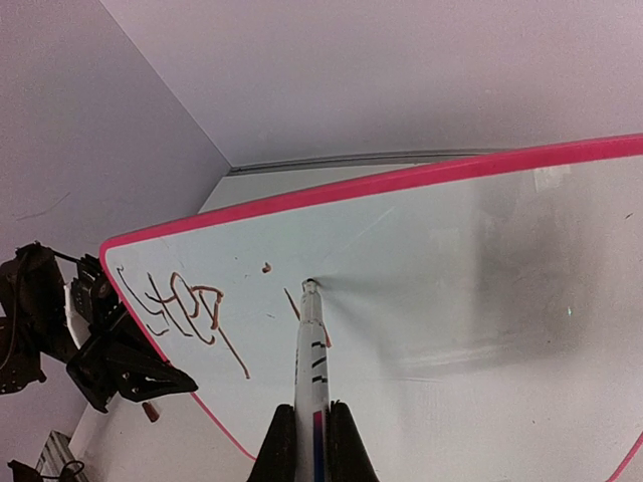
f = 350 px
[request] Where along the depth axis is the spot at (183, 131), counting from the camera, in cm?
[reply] 73.4 cm
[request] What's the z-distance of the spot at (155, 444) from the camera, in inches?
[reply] 16.3 in
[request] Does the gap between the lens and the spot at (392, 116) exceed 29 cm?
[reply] Yep
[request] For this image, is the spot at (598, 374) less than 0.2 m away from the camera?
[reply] Yep
